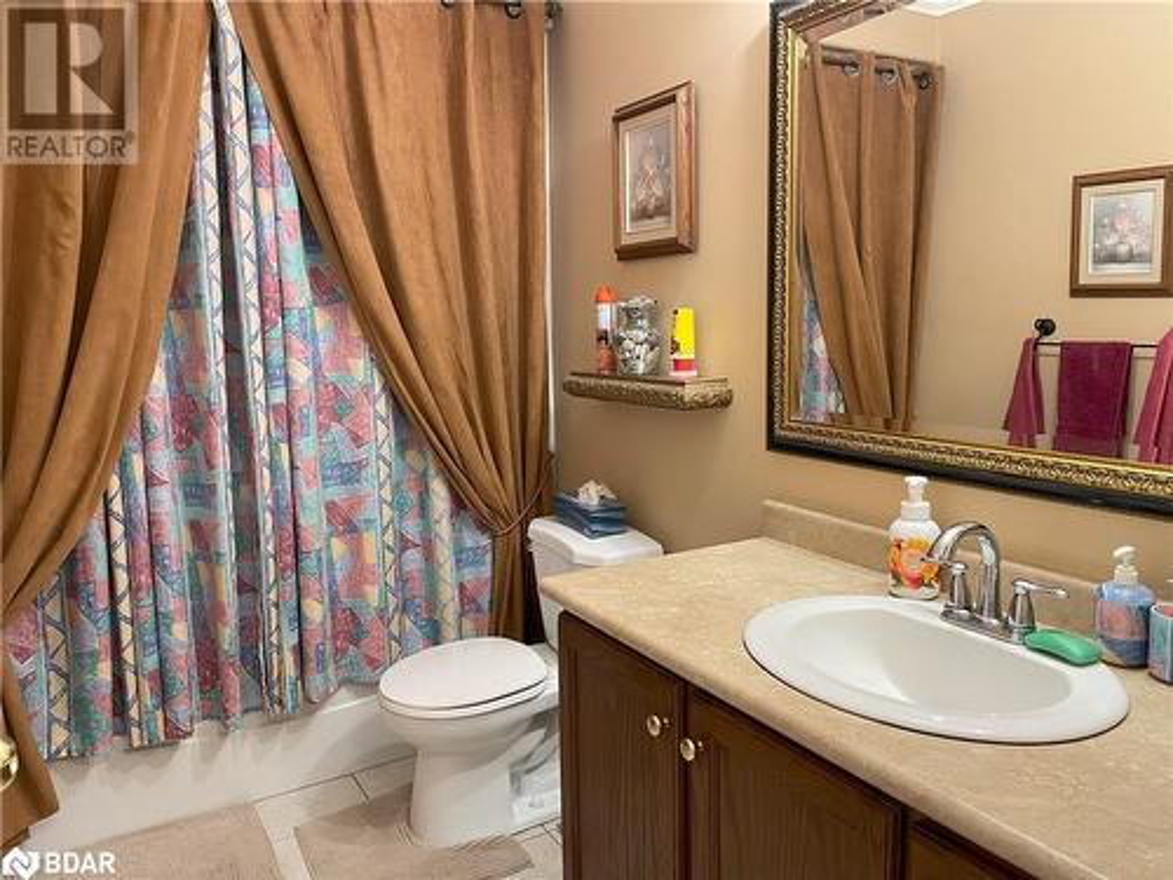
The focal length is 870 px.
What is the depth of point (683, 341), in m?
2.123
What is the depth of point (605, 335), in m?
2.359
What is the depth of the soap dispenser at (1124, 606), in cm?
121.2
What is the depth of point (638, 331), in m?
2.264
